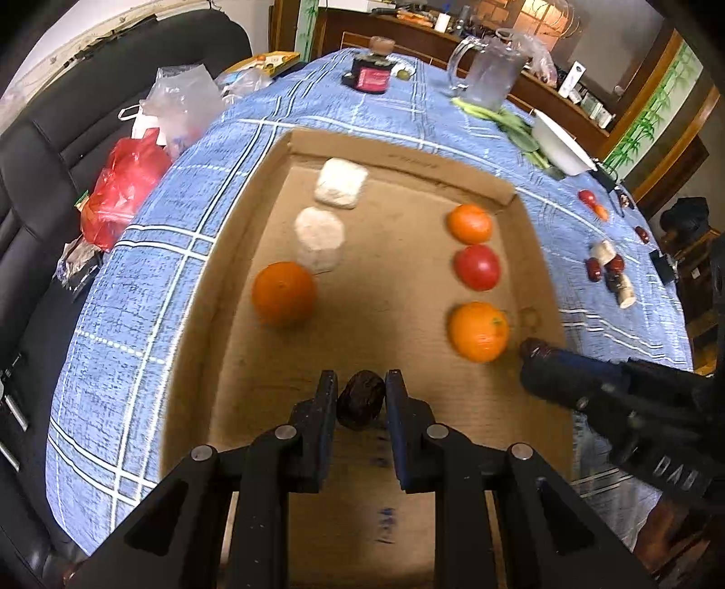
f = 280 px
- Estimate how far from the lens point <222, 477> is. Give it in meters.
- 0.062 m.
- Along the viewing direction, how far away is point <321, 399> in meters?
- 0.097 m.
- Of point <292, 79> and point <184, 420>, which has the smaller depth?
- Point <184, 420>.
- I need to know which is nearer the camera, point <289, 470> or point <453, 375>.
- Point <289, 470>.
- Give me the depth of point <541, 100>. Give it in meters.
- 0.600 m.
